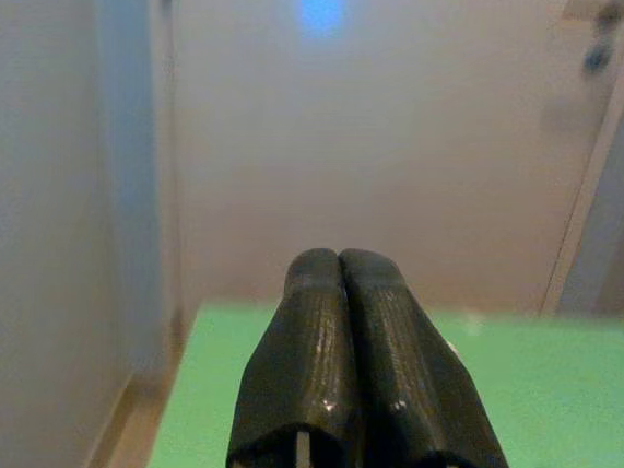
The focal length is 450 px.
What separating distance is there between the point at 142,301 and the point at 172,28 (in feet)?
1.798

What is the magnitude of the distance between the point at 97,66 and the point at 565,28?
2.843ft

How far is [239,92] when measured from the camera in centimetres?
82.4

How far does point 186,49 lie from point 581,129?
0.792 meters

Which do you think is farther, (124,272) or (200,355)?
(124,272)

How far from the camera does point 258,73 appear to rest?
0.815 m

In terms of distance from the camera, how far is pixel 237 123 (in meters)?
0.841

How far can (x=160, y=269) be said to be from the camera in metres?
0.923

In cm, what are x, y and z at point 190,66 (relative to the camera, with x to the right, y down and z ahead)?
(-22.2, -30.6, 80.3)

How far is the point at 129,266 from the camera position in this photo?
0.918m

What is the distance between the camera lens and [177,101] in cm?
82.0

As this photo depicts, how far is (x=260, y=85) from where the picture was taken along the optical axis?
82.3cm

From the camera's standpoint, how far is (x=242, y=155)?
33.93 inches

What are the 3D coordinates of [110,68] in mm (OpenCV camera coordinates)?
(-365, -301, 793)

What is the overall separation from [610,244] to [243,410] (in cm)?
116.6

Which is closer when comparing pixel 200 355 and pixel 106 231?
pixel 200 355

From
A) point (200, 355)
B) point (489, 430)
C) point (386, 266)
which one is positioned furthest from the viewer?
point (200, 355)

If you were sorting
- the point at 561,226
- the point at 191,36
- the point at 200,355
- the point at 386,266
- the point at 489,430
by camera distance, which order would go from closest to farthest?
the point at 489,430 → the point at 386,266 → the point at 200,355 → the point at 191,36 → the point at 561,226

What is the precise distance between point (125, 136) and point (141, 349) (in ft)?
1.546

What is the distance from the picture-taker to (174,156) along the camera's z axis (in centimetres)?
85.3

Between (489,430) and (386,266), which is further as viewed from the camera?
(386,266)

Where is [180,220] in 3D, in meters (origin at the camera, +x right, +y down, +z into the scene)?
(-0.265, -0.028, 0.894)

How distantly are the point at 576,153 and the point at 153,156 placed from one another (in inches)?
33.63
